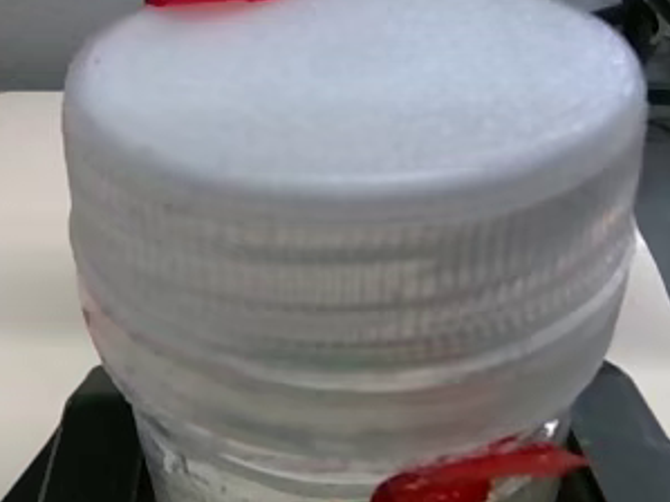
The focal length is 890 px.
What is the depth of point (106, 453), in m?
0.068
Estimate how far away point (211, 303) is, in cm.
5.4
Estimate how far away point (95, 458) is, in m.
0.068
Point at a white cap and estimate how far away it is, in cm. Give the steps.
Position in the image: (341, 113)
Edge pixels: (73, 221), (631, 197)
Apparent size = sqrt((631 - 73)**2 + (221 - 197)**2) = 559 px
Real size ~ 3.6 cm
Distance = focal length * real size / apparent size = 890 * 3.6 / 559 = 5.7 cm
